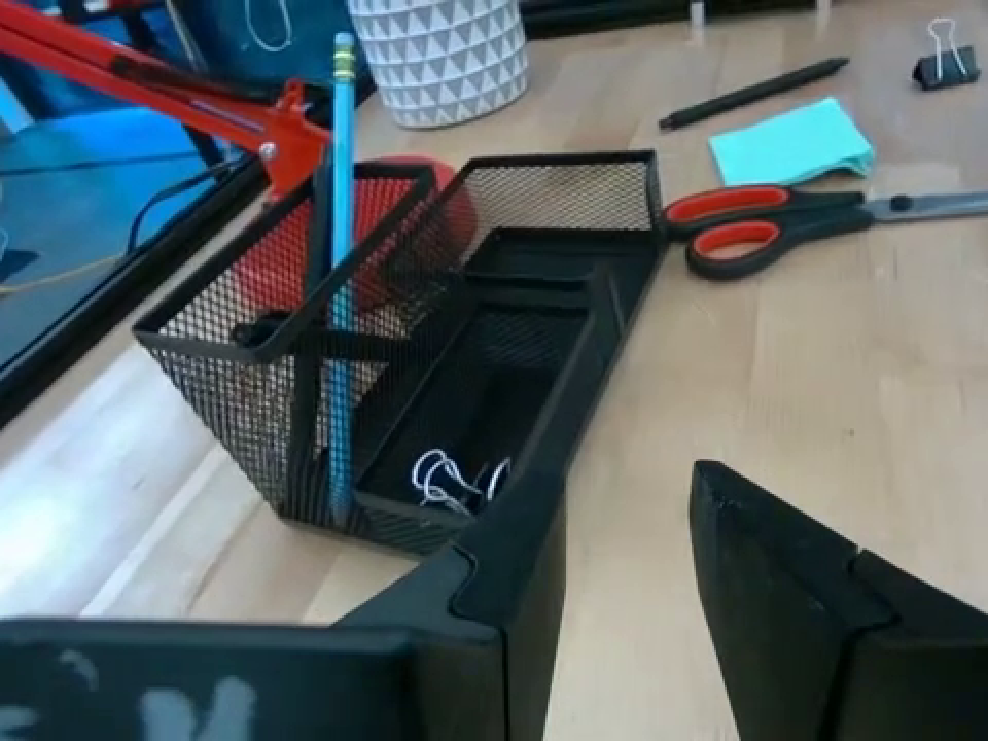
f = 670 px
<question>What's the organizer's width?</question>
<answer>0.133 m.</answer>
<question>Depth-wise, the organizer or the small black binder clip: which comes first?</question>
<answer>The organizer.</answer>
